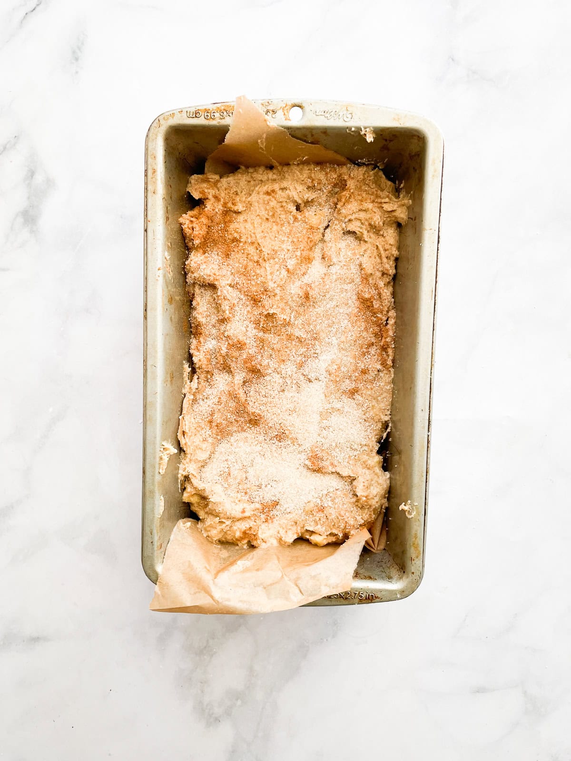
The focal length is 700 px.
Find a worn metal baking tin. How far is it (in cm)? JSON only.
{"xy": [413, 313], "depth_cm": 33.1}
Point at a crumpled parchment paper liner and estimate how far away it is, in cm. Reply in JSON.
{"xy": [234, 564], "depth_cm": 34.4}
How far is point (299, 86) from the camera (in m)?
0.398
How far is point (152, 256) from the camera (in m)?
0.325
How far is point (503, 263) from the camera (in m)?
0.408
